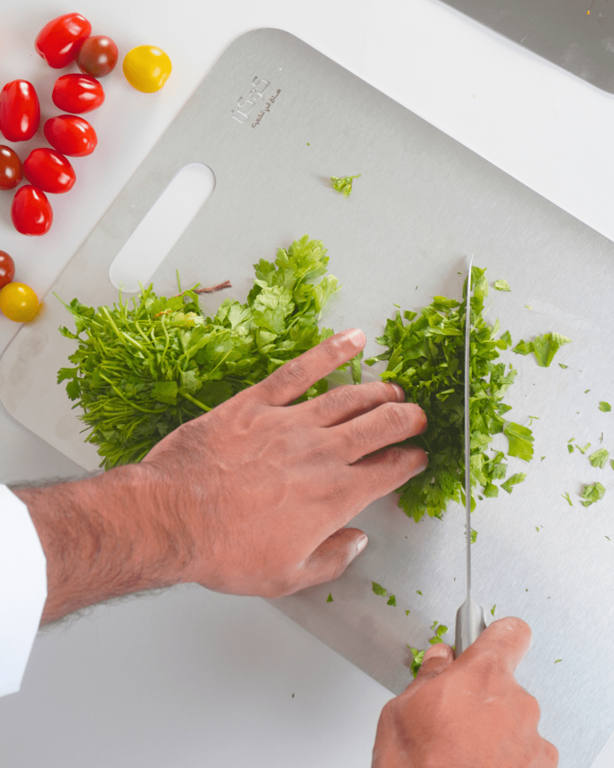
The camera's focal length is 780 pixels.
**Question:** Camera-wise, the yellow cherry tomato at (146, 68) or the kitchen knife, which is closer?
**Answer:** the kitchen knife

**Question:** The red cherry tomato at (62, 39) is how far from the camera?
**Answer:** about 493 millimetres

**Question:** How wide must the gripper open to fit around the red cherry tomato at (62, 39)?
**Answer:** about 27 millimetres

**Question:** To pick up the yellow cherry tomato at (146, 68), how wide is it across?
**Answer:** about 29 millimetres

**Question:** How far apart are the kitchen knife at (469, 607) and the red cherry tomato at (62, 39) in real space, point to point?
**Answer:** about 419 millimetres

